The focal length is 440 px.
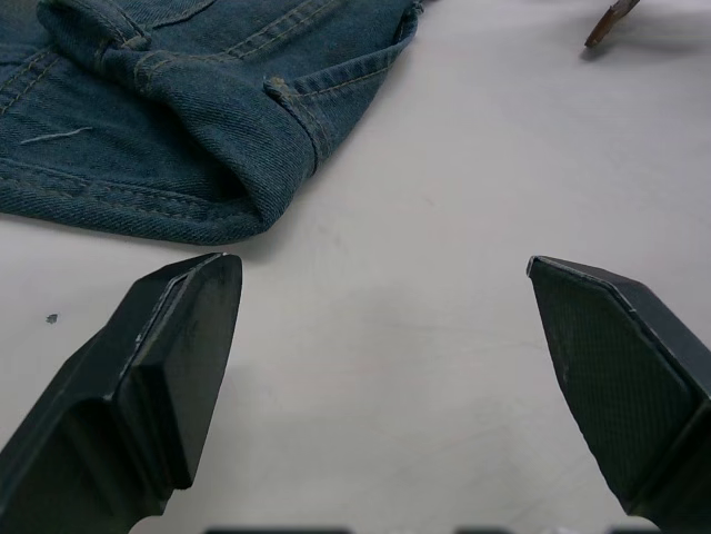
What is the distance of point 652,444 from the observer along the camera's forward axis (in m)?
0.061

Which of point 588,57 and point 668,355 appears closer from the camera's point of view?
point 668,355

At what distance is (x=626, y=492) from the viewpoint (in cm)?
6.7

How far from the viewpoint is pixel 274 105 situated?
171mm

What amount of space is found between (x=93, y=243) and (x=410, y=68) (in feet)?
0.649

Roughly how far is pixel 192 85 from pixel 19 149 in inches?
2.80

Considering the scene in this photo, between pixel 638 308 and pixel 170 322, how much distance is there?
0.233ft

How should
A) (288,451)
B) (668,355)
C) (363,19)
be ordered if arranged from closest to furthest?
(668,355) → (288,451) → (363,19)

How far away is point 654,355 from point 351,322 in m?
0.097

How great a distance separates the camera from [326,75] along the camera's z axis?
20.2cm

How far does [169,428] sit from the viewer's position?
0.205 ft

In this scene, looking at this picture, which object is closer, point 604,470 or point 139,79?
point 604,470

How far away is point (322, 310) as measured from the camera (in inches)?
5.88

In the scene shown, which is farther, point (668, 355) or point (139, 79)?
point (139, 79)

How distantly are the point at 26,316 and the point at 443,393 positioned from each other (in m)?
0.130

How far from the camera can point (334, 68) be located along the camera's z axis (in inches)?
8.11

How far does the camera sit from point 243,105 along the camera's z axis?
0.157m

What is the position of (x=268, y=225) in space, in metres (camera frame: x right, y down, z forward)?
(-0.030, -0.014, 0.152)

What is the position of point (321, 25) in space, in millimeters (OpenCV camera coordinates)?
(-18, -127, 230)

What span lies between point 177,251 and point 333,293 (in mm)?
57

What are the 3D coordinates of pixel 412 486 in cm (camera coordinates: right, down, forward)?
(1.5, 6.0, 11.8)

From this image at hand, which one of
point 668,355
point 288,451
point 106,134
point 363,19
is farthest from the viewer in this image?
point 363,19

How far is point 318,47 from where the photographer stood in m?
0.223
